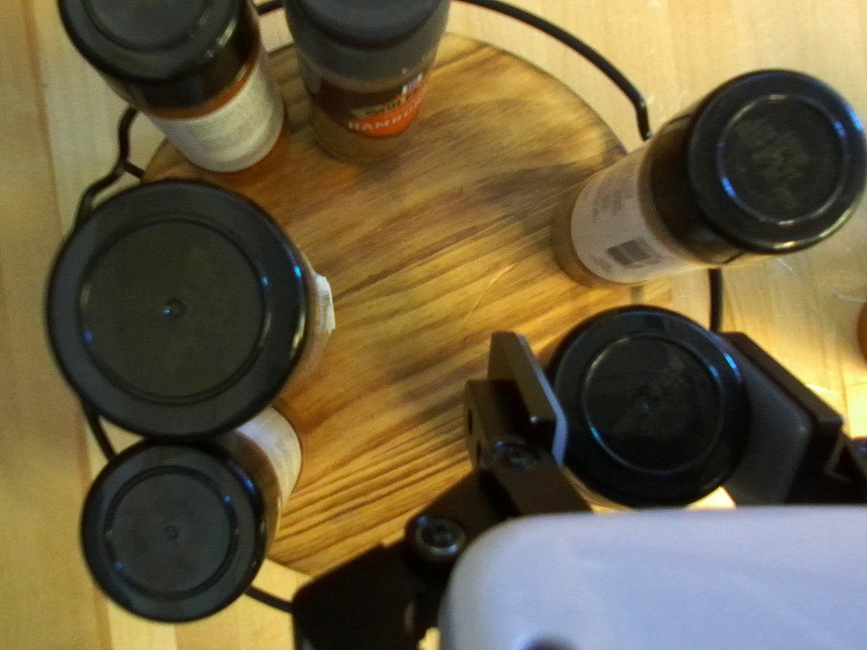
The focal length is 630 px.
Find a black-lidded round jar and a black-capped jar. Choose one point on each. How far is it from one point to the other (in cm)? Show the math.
Black-lidded round jar: pixel (190, 298), depth ≈ 13.1 cm
Black-capped jar: pixel (736, 190), depth ≈ 14.9 cm
Offset in the image plane ≈ 12.7 cm
Depth offset = 14.9 − 13.1 = 1.8 cm
Distance = √(offset in the image plane² + depth offset²) = √(12.7² + 1.8²) = 12.8 cm
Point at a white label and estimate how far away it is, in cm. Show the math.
Pixel: (624, 251)
Opposite edges: (596, 173), (651, 278)
Span in pixels = √((651 − 596)² + (278 − 173)²) = 119 px
Real span ≈ 3.8 cm
Depth = focal length × real span ÷ span in pixels = 630 × 3.8 ÷ 119 = 20.1 cm
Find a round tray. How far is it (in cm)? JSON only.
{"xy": [419, 226], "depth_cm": 25.1}
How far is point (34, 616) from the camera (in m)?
0.281
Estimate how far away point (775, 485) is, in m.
0.127
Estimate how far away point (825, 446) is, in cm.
11.8
